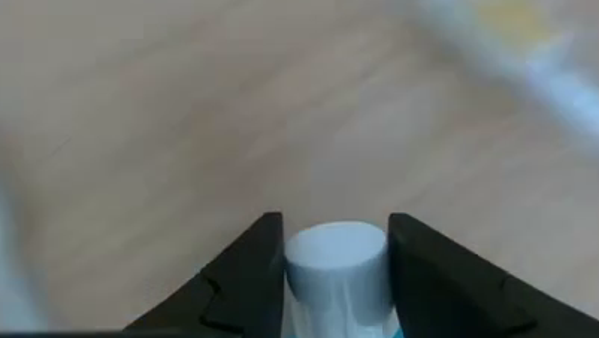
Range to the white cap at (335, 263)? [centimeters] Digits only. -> 9.4
